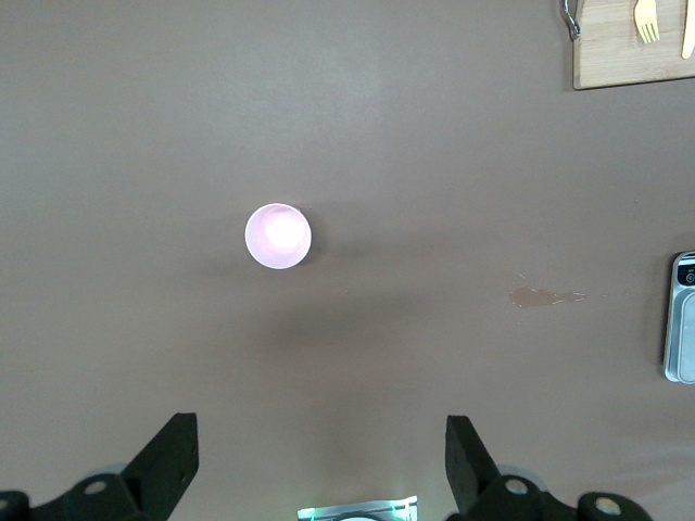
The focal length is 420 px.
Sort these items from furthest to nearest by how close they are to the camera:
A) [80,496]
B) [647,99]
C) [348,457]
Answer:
[348,457]
[647,99]
[80,496]

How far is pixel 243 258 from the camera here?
22.63 inches

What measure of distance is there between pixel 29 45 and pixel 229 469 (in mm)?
632

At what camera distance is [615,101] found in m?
0.550

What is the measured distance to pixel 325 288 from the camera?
1.941 ft

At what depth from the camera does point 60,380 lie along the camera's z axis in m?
0.603

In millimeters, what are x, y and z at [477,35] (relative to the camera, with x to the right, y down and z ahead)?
(158, -288, 522)

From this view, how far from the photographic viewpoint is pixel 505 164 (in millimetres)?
563

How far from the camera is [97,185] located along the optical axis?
0.541m

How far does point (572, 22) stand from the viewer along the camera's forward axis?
20.46 inches

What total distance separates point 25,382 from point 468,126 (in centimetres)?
71.6

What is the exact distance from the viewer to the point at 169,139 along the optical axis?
1.747 feet

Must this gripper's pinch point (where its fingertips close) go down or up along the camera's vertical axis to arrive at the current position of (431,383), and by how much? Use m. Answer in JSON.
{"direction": "down", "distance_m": 0.117}

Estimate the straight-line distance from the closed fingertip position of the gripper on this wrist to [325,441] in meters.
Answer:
0.530

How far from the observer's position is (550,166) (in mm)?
567

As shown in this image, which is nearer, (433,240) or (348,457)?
(433,240)

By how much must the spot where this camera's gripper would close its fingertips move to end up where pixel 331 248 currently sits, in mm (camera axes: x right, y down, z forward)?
(-16, -86, 414)

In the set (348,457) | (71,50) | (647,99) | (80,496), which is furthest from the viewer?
(348,457)

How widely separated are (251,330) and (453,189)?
343mm

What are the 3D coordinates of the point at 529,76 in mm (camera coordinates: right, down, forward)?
(230, -243, 537)

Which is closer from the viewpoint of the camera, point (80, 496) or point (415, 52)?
point (80, 496)

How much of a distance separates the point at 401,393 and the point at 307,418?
14.7cm

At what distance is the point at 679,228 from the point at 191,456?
0.704 metres

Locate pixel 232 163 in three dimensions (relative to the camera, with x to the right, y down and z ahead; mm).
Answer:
(-153, -132, 544)

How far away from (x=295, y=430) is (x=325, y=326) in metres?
0.176

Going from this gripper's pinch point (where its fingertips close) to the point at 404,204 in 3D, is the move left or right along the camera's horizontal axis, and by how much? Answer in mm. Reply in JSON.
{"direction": "right", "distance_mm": 83}

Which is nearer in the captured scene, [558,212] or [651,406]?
[558,212]
